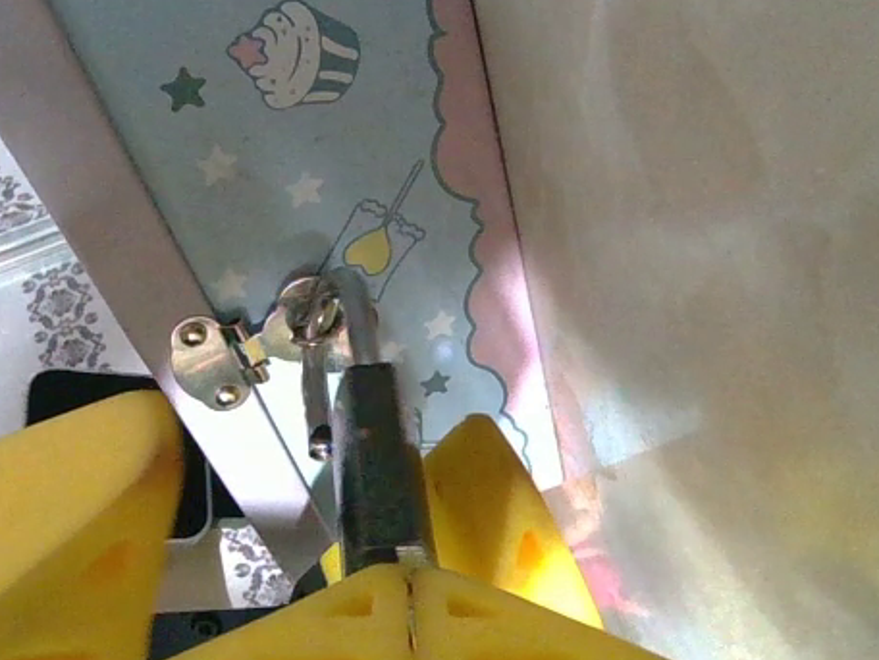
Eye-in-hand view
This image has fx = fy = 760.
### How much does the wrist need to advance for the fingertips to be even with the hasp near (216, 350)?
4.9 centimetres

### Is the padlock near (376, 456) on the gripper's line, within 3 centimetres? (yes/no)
yes

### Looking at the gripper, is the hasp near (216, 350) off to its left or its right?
left

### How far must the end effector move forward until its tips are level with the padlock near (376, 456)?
1.7 centimetres

